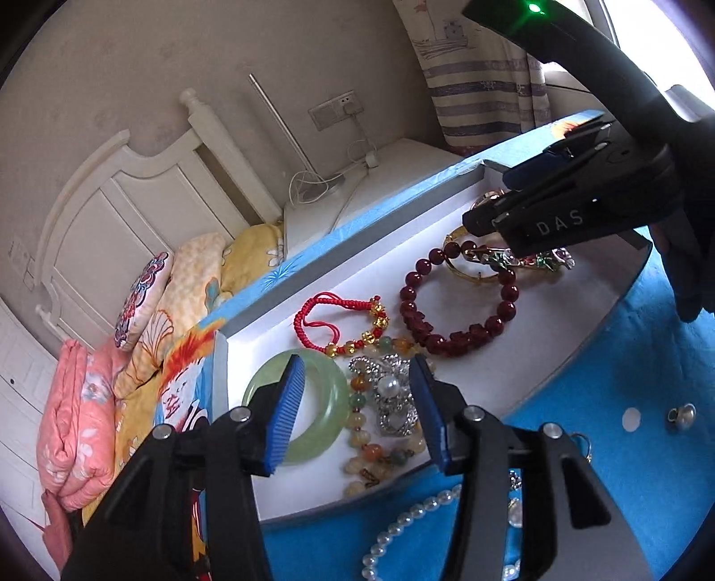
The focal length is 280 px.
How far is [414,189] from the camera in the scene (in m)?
0.287

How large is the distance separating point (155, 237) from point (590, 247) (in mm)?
1157

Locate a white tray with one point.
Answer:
(313, 286)

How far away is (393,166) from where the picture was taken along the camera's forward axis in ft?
2.348

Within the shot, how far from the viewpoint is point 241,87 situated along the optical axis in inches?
25.34

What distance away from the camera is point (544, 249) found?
93mm

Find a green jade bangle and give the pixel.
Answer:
(329, 402)

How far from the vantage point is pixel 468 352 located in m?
0.142

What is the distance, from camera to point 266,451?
0.065 metres

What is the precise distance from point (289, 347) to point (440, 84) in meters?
0.735

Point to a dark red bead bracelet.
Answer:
(460,304)

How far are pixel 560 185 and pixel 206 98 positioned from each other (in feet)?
3.246

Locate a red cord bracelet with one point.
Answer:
(340, 313)

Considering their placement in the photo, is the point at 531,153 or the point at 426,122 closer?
the point at 531,153

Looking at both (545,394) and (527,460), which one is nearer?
(527,460)

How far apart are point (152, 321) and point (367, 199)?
0.675m

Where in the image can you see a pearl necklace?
(406, 519)

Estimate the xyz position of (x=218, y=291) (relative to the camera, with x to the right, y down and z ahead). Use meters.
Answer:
(-0.394, -0.008, 0.717)

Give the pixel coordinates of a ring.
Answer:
(581, 443)

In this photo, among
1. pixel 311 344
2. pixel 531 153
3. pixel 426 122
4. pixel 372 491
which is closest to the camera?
pixel 372 491

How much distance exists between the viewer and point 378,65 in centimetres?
69.7

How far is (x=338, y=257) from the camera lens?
0.223 metres

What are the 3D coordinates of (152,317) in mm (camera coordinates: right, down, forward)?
(-581, 67, 626)
